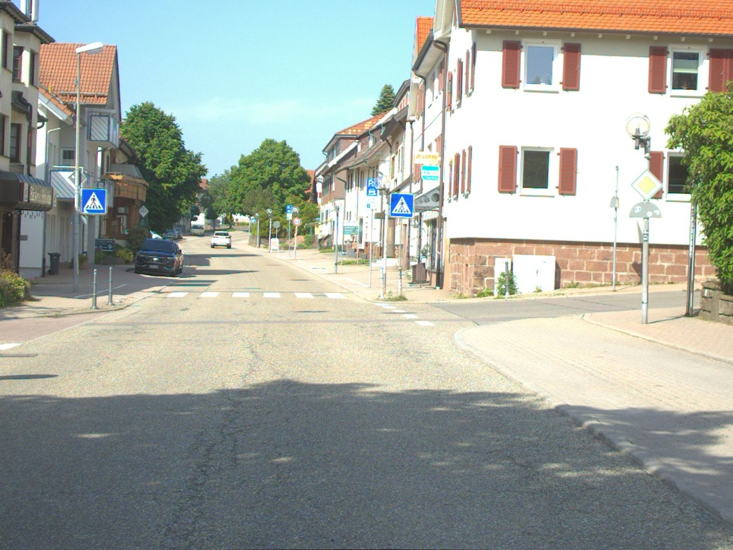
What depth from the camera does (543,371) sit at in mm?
18729

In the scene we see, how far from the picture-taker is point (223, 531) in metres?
8.41

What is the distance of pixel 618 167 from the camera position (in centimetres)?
4311

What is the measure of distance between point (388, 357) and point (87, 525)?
12527 millimetres

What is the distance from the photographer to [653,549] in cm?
809

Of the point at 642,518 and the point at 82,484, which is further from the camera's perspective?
the point at 82,484

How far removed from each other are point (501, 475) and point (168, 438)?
2967mm

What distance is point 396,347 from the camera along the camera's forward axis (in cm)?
2300

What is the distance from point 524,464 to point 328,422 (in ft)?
9.14

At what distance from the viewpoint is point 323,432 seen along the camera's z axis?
12.7 metres

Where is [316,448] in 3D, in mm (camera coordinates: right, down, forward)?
(-373, 1295, 11803)

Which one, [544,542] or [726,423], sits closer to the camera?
[544,542]

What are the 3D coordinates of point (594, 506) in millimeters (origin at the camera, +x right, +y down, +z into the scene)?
(1365, 1378, 9426)

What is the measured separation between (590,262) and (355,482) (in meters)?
33.7

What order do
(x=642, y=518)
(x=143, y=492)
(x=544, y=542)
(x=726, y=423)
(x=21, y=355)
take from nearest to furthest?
(x=544, y=542) → (x=642, y=518) → (x=143, y=492) → (x=726, y=423) → (x=21, y=355)

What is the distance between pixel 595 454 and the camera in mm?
11640

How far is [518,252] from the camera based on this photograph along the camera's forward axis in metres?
43.2

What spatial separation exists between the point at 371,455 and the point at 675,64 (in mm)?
33410

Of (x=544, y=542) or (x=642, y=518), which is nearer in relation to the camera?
(x=544, y=542)

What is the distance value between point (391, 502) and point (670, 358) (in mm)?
12405

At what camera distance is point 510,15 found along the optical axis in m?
42.7

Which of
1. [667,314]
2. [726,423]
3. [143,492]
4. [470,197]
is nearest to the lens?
[143,492]

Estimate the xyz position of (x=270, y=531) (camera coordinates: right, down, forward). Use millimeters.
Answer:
(-518, 1382, 8506)
